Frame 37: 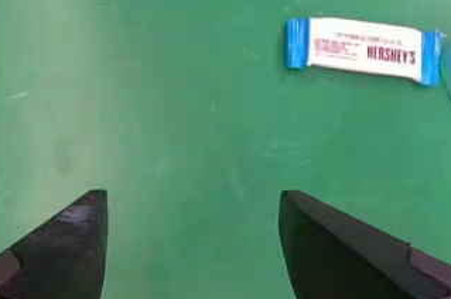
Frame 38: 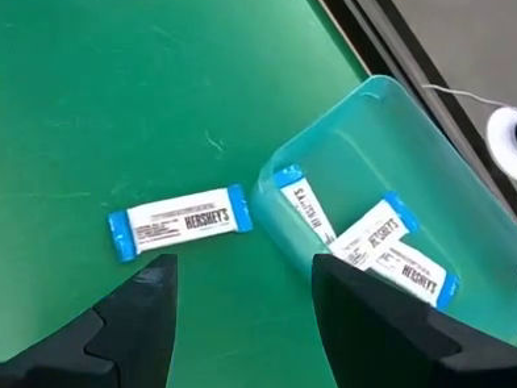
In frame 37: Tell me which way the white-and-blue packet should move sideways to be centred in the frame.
left
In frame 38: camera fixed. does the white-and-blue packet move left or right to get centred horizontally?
right
